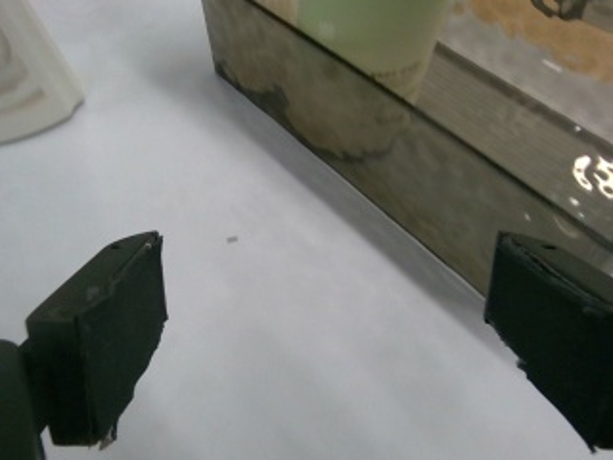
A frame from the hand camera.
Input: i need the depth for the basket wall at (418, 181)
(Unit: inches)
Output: 7.7 inches
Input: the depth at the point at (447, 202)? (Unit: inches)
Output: 7.4 inches
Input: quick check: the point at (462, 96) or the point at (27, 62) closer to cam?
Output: The point at (27, 62)
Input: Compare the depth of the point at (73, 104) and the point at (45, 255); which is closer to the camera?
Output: The point at (45, 255)
